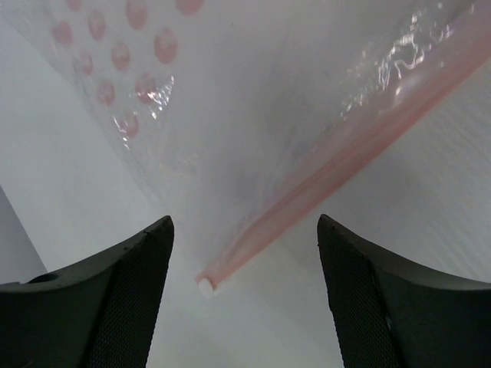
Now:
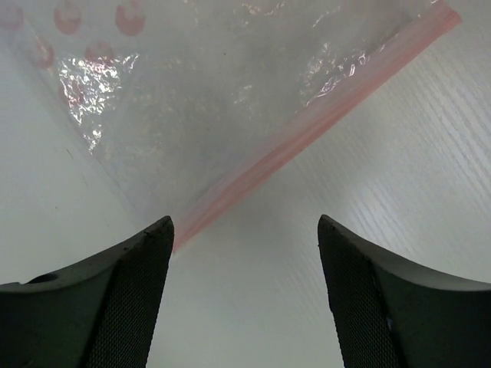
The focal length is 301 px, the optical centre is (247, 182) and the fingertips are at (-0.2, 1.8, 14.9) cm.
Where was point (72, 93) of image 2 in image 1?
[129, 125]
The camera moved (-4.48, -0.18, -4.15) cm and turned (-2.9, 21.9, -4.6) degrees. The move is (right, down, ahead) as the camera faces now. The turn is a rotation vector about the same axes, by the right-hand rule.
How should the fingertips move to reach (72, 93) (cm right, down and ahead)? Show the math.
Same point in image 1: (129, 125)
Lens distortion: small
Corrected for the turn = (129, 125) rotated by (2.9, -21.9, 4.6) degrees = (-32, 73)
Disparity in x = -32 - 72 = -104 px
Pixels from centre = -32 - 247 = -279 px
Depth = (focal length × move right - pixels from centre × move ahead) / disparity = (301 × (-4.48) - (-279) × (-4.15)) / (-104) = (-1348.48 - 1157.85) / (-104) = -2506.33 / (-104) = 24.1 cm
Right of the camera = (x - centre x) × depth / focal length = (72 - 247) × 24.1 / 301 = -14.0 cm
Down from the camera = (y - centre y) × depth / focal length = (93 - 182) × 24.1 / 301 = -7.1 cm
Offset = (right, down, depth) - fingertips = (-14.0, -7.1, 24.1) - (-0.2, 1.8, 14.9) = (-13.8, -8.9, 9.2) cm
Between the fingers? no
